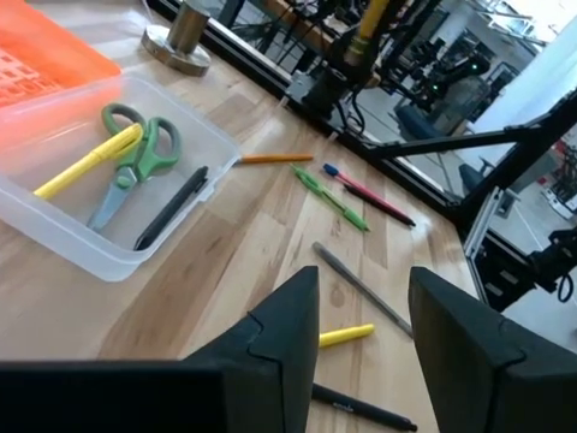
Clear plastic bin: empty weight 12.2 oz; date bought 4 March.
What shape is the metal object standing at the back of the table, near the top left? A cylinder on a round base
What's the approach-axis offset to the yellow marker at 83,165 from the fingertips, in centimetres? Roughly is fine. 19 cm
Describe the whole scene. A dark two-fingered gripper reaches over a wooden tabletop scattered with pens and markers. On the left, a clear plastic bin holds scissors, a yellow marker and a black pen, with an orange plastic item beside it. Behind the table are a dark metal frame and a blurry workshop-like room.
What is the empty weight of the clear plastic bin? 12.2 oz
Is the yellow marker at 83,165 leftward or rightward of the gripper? Left
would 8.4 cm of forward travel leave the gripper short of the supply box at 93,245 Yes
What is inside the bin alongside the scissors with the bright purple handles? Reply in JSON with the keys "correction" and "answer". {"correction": "The scissors' handles are green, not purple.", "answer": "a yellow marker and a black pen"}
